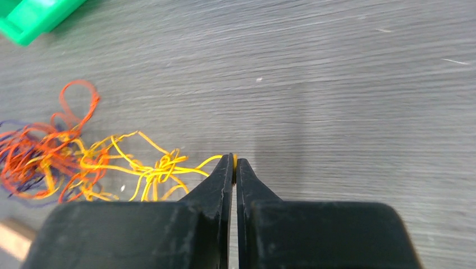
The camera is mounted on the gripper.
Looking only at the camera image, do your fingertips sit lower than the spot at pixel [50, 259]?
No.
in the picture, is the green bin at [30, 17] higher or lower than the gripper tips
In the picture, the green bin at [30, 17] appears higher than the gripper tips.
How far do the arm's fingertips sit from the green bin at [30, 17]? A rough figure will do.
I'd put it at 28 cm.
